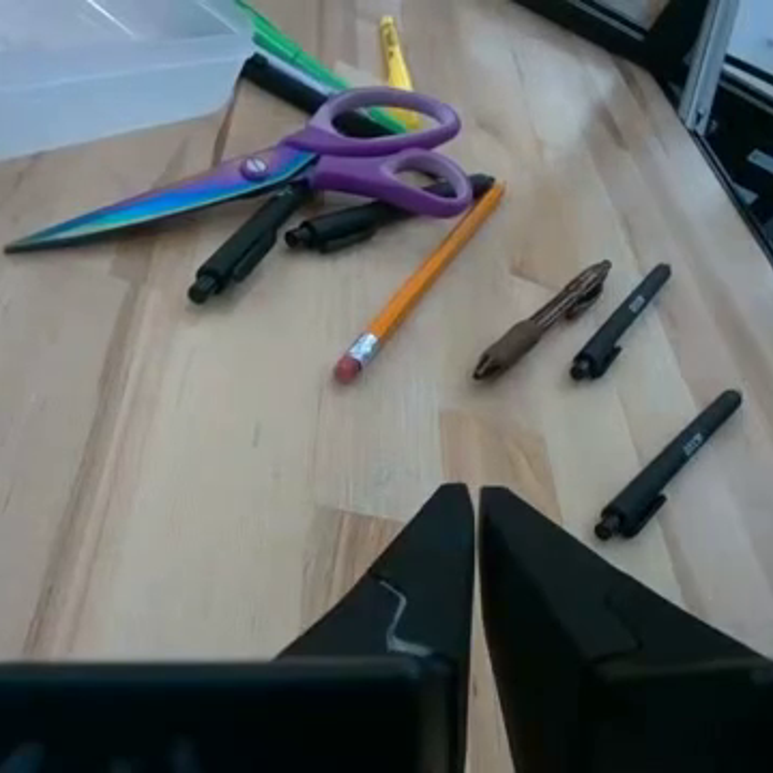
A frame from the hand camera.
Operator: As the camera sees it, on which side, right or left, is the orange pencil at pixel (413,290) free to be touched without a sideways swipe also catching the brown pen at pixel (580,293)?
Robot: Left.
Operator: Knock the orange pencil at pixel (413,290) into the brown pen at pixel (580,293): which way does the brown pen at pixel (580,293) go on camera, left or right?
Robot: Right.
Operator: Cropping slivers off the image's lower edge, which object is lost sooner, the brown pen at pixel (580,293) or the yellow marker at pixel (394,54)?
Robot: The brown pen.
